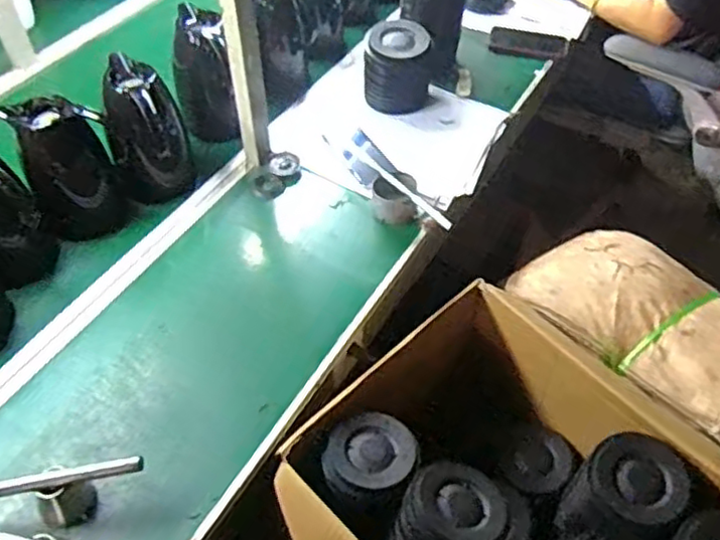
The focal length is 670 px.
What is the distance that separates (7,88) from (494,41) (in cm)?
101.5

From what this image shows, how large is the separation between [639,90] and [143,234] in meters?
1.329

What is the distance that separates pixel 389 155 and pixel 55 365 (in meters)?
0.642

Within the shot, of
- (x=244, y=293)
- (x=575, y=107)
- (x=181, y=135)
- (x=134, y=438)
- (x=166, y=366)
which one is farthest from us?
(x=575, y=107)

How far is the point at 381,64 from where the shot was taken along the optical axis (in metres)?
1.272

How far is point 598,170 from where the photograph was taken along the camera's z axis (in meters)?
1.893

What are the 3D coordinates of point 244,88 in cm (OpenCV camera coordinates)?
(-19.0, -29.6, 112.3)

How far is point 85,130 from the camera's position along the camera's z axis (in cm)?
102.2

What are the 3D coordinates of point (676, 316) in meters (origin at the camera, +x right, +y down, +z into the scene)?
(0.516, 0.076, 1.087)

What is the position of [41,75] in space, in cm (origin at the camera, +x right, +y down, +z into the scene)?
(-65.6, -39.9, 142.1)

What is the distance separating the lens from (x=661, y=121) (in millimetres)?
1797

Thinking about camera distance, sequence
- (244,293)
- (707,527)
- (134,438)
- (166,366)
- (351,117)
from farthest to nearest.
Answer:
(351,117) → (244,293) → (166,366) → (134,438) → (707,527)

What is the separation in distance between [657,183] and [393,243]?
1167mm

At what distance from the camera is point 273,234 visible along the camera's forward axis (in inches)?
44.10

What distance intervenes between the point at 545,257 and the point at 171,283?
2.139ft

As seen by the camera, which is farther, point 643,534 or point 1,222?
point 1,222

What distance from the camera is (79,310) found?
982 millimetres

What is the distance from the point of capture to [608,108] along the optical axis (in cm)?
179.0

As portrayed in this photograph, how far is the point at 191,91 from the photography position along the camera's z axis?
1.233 m

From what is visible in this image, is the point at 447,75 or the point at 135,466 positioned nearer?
the point at 135,466

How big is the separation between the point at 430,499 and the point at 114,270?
1.948 ft

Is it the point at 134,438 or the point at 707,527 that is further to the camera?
the point at 134,438

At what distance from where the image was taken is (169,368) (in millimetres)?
927
